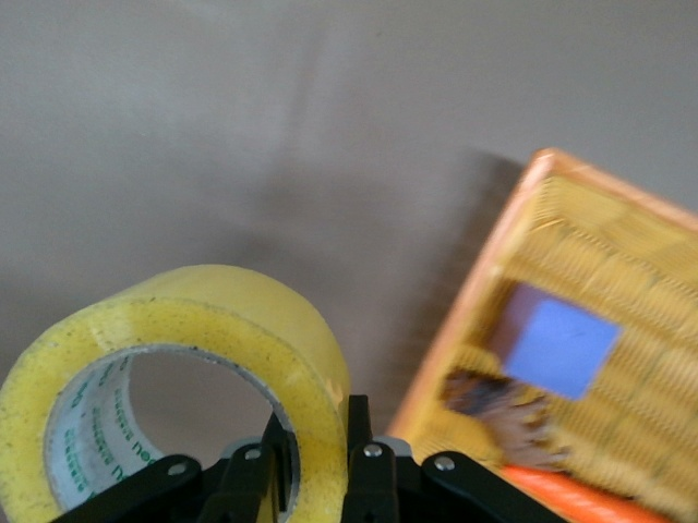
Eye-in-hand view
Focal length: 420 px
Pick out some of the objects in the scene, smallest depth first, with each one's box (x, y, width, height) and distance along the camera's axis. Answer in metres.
blue cube: [489, 284, 132, 116], 0.296 m
wicker basket: [390, 149, 308, 374], 0.336 m
orange carrot: [502, 466, 169, 57], 0.351 m

